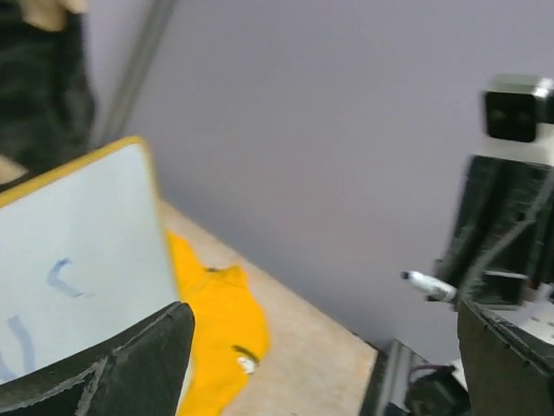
Comparing the whiteboard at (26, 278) with the white marker at (429, 284), the fingertips are nearer to the white marker.
